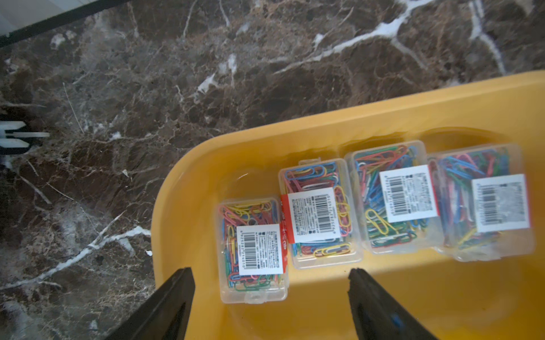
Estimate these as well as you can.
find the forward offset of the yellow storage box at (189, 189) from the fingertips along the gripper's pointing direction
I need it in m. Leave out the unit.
0.038
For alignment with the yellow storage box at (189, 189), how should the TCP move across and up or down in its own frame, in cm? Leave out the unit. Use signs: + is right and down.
(-5.0, -2.5)
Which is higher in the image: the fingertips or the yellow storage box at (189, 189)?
the yellow storage box at (189, 189)
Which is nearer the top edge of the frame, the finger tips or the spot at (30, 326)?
the finger tips
